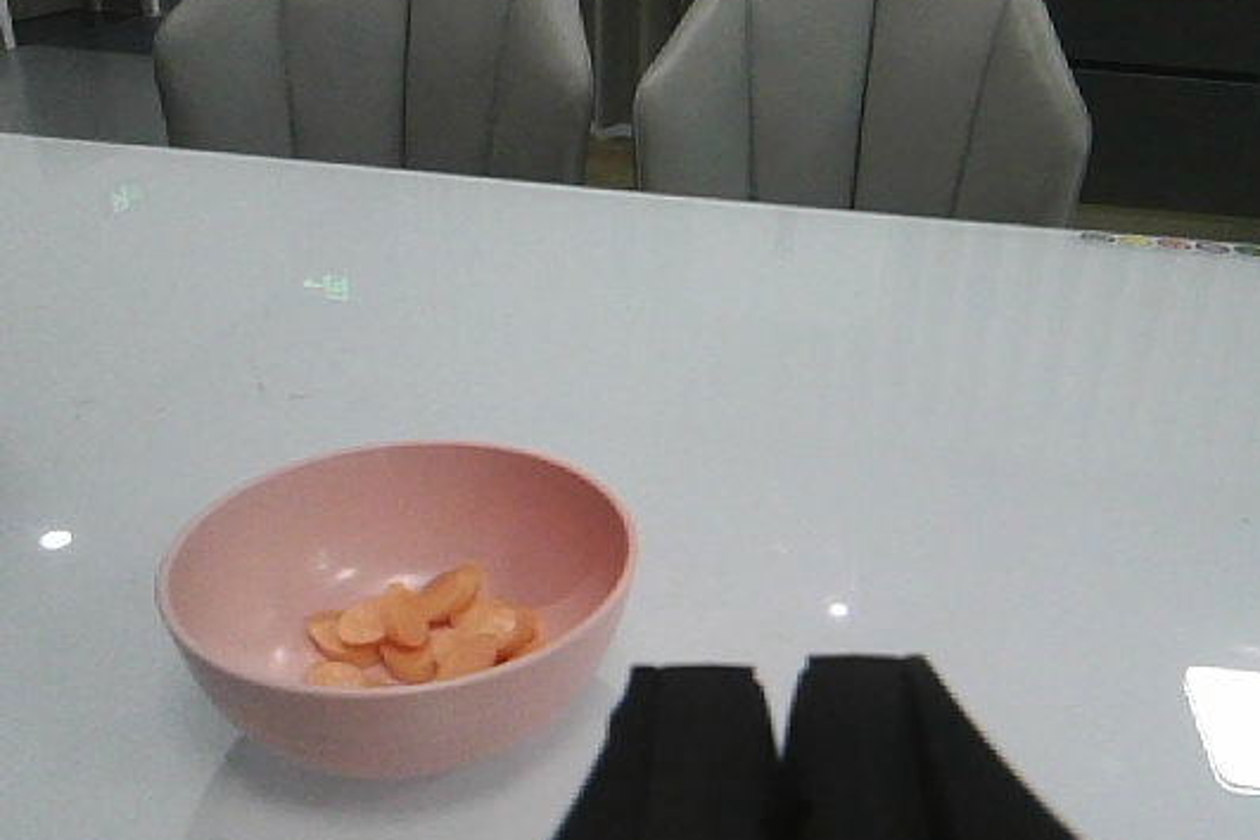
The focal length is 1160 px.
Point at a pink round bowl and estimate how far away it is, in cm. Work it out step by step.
Location: (236, 672)
Edges: (162, 611), (622, 611)
Apparent size = 622 - 162 = 460 px
True size ~ 13.0 cm
Distance from the camera = focal length * true size / apparent size = 1160 * 13.0 / 460 = 32.8 cm
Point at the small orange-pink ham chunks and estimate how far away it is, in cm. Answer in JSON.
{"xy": [418, 627], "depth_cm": 39.3}
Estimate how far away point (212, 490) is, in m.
0.49
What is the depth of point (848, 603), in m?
0.44
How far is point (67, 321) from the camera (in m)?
0.64
